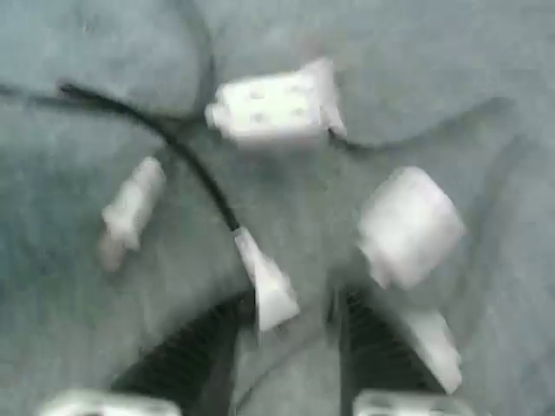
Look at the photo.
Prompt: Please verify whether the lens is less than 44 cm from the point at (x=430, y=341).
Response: Yes.

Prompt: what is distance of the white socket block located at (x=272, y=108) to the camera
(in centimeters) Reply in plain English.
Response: The white socket block located at (x=272, y=108) sits about 20.3 cm away.

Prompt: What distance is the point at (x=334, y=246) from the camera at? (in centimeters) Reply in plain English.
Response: 22.9 cm or so.

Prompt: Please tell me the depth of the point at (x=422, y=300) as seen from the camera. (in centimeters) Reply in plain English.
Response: I'd estimate 24.0 cm.

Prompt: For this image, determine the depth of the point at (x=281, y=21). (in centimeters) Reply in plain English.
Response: It's about 22.6 cm away.

